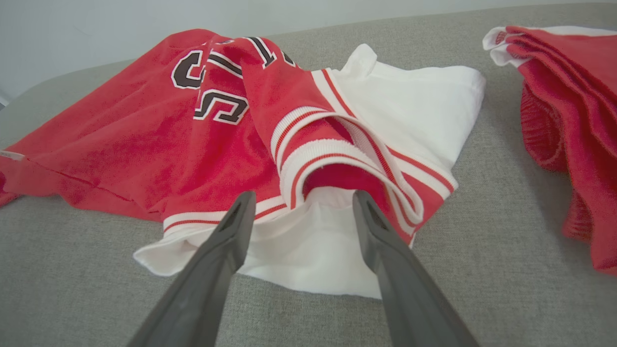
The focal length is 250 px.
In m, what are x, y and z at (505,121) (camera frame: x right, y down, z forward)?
(0.141, -0.037, 0.168)

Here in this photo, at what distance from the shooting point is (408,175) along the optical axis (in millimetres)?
131

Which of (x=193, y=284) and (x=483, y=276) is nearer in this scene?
(x=193, y=284)

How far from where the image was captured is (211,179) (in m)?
0.17

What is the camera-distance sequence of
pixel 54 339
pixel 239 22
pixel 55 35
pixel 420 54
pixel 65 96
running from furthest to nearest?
pixel 55 35 → pixel 239 22 → pixel 65 96 → pixel 420 54 → pixel 54 339

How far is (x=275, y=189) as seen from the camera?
16.1cm

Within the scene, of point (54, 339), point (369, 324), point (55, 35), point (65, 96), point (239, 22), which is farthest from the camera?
point (55, 35)

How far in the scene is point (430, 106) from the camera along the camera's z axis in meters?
0.18

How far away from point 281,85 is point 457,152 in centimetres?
12.2

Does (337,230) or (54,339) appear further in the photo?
(54,339)

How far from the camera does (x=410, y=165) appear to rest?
5.35 inches

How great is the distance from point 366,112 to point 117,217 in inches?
8.10

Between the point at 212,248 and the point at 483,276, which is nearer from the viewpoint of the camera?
the point at 212,248

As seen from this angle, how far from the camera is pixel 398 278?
6.8cm

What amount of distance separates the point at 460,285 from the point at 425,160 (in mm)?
68

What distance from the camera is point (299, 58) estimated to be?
265 mm

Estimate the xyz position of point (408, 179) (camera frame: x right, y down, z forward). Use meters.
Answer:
(0.054, 0.003, 0.129)

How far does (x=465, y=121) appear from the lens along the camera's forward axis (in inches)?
6.46

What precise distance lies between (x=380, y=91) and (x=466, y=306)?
161 millimetres

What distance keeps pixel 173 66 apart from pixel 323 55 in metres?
0.16

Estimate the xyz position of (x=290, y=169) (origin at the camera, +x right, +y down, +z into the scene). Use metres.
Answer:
(-0.008, -0.002, 0.113)

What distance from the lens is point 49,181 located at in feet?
0.62

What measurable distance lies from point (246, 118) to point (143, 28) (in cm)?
51.4
